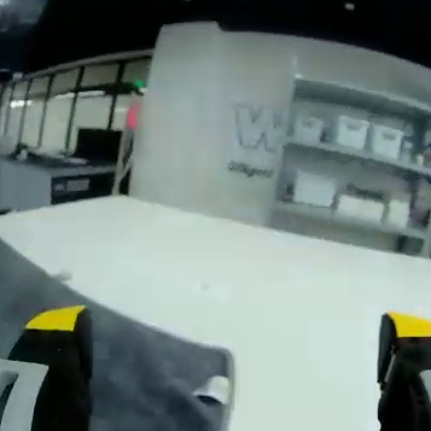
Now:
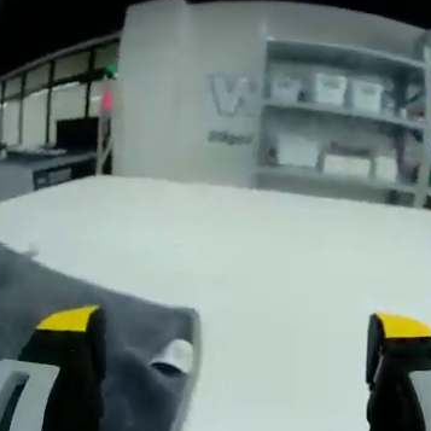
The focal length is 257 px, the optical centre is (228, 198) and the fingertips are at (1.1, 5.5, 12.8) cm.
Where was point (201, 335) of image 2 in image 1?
[235, 373]
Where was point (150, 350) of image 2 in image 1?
[192, 383]
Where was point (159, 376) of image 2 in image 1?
[202, 406]
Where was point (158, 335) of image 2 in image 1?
[198, 369]
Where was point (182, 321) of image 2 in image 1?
[219, 360]
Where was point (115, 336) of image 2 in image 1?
[157, 369]
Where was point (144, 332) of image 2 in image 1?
[183, 366]
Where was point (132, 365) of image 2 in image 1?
[177, 395]
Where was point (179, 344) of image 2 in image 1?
[218, 380]
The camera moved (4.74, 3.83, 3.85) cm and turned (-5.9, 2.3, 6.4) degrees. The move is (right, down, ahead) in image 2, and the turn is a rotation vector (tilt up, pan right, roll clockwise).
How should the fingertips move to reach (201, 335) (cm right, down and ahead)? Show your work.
In image 1: (235, 373)
Lens distortion: too large to triangulate
Depth ≈ 25.0 cm
Right of the camera ≈ -3.0 cm
Down from the camera ≈ 14.8 cm
Offset = (right, down, depth) - fingertips = (-3.0, 14.8, 25.0) - (1.1, 5.5, 12.8) = (-4.1, 9.3, 12.2) cm
If I closed now, would that point be between the fingertips? no
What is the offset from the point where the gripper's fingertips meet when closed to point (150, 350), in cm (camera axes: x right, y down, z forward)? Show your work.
In image 1: (192, 383)
Lens distortion: too large to triangulate
Depth ≈ 20.4 cm
Right of the camera ≈ -7.4 cm
Down from the camera ≈ 14.4 cm
Offset = (right, down, depth) - fingertips = (-7.4, 14.4, 20.4) - (1.1, 5.5, 12.8) = (-8.5, 8.9, 7.6) cm
If I closed now, would that point be between the fingertips? no
